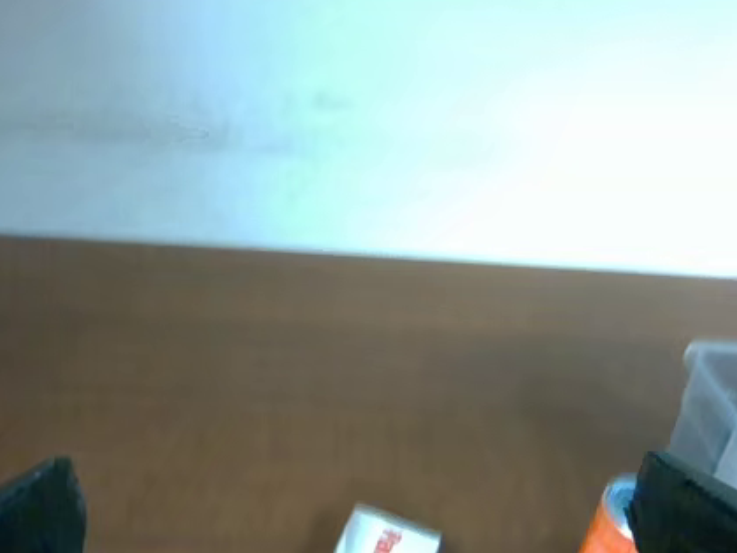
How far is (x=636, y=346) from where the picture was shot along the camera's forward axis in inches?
20.87

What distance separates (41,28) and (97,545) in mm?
486

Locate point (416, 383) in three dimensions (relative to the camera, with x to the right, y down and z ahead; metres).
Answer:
(0.039, 0.088, 0.466)

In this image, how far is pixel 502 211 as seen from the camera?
64.0 centimetres

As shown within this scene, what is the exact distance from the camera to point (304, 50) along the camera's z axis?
559 mm

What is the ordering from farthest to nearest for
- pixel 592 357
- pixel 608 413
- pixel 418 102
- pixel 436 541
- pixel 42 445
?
1. pixel 418 102
2. pixel 592 357
3. pixel 608 413
4. pixel 42 445
5. pixel 436 541

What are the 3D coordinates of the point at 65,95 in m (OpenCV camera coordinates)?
(-0.310, -0.185, 0.580)

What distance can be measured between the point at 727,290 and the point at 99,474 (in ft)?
2.144

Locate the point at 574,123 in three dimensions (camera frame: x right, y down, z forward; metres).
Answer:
(0.214, -0.158, 0.593)

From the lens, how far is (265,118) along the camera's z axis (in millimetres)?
591

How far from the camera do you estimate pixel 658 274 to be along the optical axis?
669mm

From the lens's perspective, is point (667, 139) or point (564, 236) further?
point (564, 236)

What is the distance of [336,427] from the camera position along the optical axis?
41.4cm

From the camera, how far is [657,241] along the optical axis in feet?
2.158

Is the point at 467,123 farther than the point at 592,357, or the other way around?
the point at 467,123

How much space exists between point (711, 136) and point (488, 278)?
0.274 metres

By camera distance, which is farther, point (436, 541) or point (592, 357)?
point (592, 357)

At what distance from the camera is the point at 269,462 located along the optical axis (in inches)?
14.96

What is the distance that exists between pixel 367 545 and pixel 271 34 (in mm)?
464

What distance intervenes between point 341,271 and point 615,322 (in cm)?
28.7

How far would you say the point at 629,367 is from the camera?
0.501 m

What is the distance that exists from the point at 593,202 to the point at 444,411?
0.332 meters

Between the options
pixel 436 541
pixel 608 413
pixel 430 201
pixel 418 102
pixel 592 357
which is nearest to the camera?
pixel 436 541
